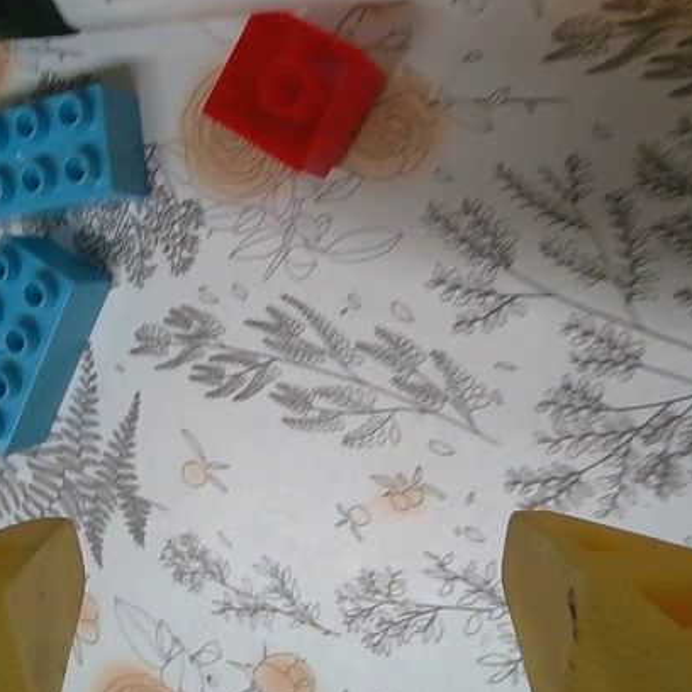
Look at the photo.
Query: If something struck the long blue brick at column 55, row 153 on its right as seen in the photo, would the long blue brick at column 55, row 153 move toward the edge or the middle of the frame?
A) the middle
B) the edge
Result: B
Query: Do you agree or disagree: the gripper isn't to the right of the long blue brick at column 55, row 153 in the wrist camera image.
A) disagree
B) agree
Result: A
